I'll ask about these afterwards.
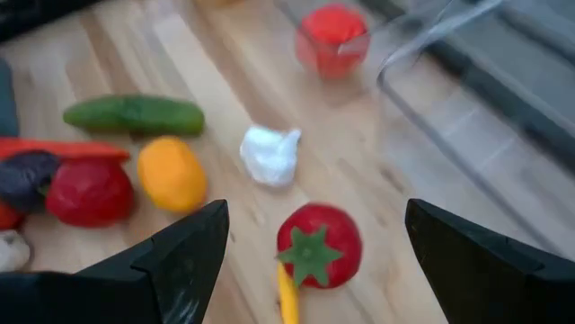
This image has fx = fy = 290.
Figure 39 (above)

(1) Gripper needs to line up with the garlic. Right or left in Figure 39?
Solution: Left.
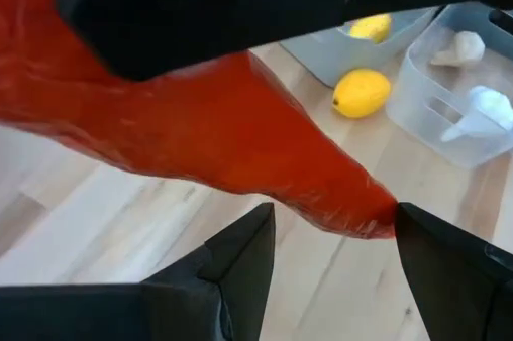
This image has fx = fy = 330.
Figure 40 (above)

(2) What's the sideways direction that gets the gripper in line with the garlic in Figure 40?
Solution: Right.
